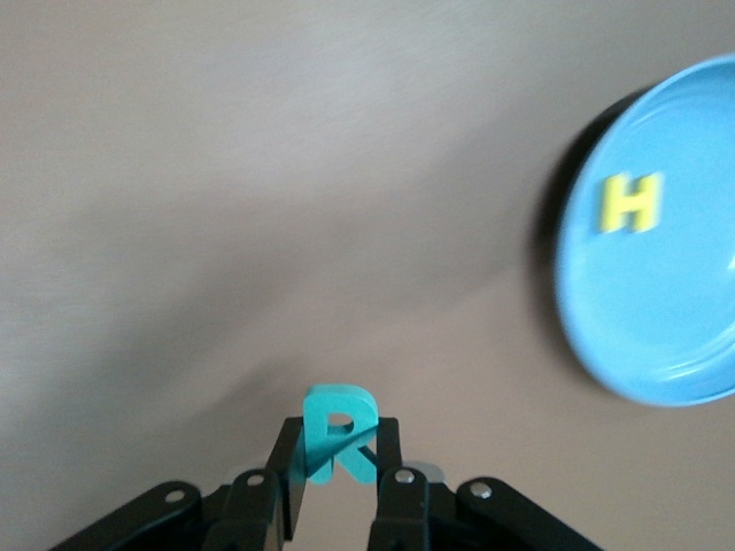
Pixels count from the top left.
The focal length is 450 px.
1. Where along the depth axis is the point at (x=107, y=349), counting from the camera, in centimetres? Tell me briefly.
The z-distance from the camera to the point at (x=107, y=349) is 21.9 centimetres.
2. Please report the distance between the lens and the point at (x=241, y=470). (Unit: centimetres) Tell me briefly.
In this image, the depth of the point at (x=241, y=470) is roughly 24.6 centimetres.
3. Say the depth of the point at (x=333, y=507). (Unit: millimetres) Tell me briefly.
From the viewpoint of this photo, the point at (x=333, y=507) is 265 millimetres away.
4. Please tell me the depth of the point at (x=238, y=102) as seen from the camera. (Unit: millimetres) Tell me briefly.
Along the camera's viewing axis, the point at (x=238, y=102) is 207 millimetres out.
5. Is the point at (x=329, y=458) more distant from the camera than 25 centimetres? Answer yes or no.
no
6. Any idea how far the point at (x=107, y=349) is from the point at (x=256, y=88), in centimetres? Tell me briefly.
distance from the point at (x=107, y=349) to the point at (x=256, y=88) is roughly 14.7 centimetres
